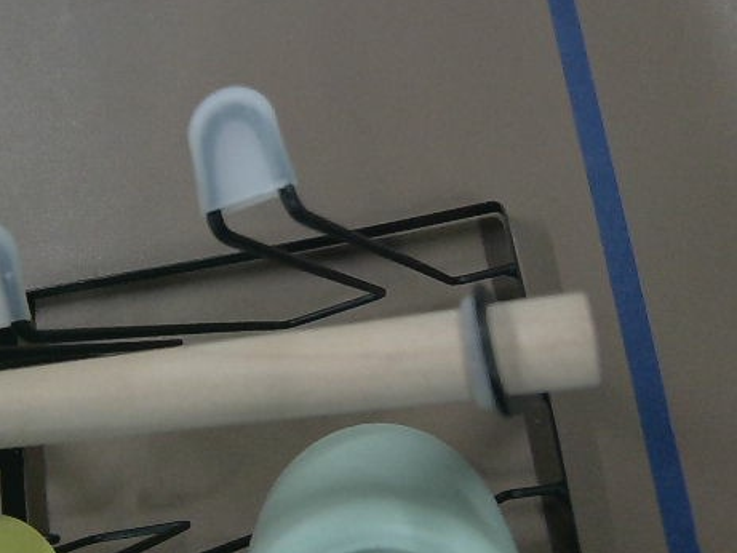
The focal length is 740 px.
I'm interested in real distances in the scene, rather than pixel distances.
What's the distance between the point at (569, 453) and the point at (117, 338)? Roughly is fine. 20 centimetres
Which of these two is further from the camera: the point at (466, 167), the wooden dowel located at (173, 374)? the point at (466, 167)
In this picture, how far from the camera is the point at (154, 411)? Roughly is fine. 12 centimetres
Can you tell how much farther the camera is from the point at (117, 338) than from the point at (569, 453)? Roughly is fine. 5 centimetres
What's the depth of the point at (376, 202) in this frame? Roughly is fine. 31 centimetres
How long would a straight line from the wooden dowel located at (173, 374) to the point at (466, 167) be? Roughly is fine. 21 centimetres
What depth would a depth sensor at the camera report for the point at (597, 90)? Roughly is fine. 30 centimetres
